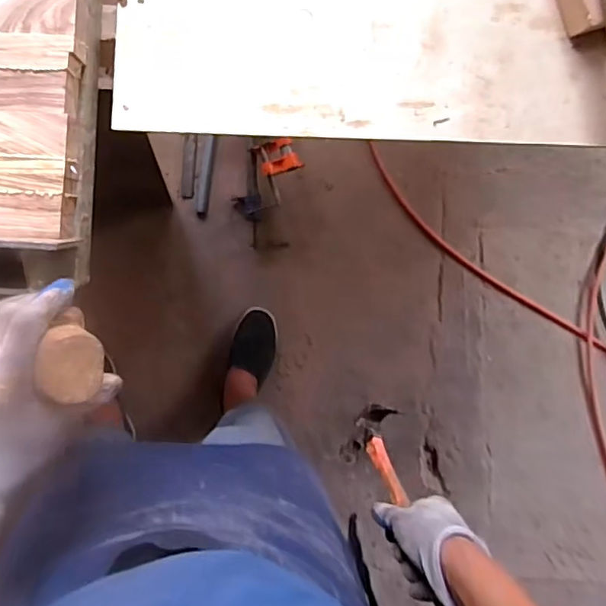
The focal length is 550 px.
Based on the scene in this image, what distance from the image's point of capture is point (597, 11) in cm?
53.3

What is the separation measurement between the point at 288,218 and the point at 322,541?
854 mm

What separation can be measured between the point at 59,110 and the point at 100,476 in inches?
16.34

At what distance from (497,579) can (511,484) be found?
944 mm

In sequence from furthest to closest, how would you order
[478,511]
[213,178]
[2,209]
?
[478,511] > [213,178] > [2,209]

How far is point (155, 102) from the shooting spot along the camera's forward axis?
53.8 cm

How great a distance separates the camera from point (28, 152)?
0.453m

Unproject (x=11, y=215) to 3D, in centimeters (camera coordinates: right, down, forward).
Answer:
(-26.5, -7.8, 46.1)

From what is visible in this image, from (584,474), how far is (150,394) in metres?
0.992

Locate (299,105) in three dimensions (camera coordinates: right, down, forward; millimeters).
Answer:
(-4, -206, 556)

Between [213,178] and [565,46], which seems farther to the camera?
[213,178]

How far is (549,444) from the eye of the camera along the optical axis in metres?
1.471

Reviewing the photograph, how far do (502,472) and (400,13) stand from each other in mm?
1176

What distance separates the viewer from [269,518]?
600mm

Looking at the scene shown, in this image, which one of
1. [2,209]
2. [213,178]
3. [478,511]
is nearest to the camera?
[2,209]

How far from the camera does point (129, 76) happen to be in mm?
524

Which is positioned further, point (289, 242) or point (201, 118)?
point (289, 242)

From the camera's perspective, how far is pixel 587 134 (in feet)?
1.924

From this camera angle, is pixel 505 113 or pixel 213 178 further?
pixel 213 178

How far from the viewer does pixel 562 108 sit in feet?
1.903

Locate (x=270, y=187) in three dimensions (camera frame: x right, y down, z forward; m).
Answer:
(-0.073, -0.260, 1.209)

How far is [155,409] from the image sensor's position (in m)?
1.357

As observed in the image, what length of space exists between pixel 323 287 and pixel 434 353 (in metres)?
0.291
